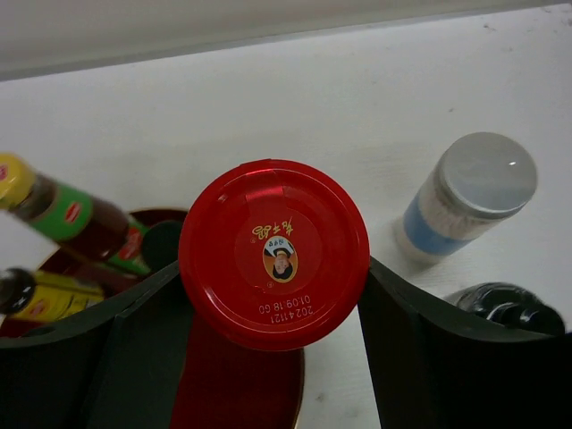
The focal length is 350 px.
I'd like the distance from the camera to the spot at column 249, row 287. About 4.7 inches.
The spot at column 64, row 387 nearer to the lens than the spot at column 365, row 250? Yes.
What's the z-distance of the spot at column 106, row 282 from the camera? About 14.5 inches.
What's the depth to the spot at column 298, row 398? About 11.7 inches.
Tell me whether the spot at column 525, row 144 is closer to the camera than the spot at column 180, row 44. Yes.
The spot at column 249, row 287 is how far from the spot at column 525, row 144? About 15.8 inches.
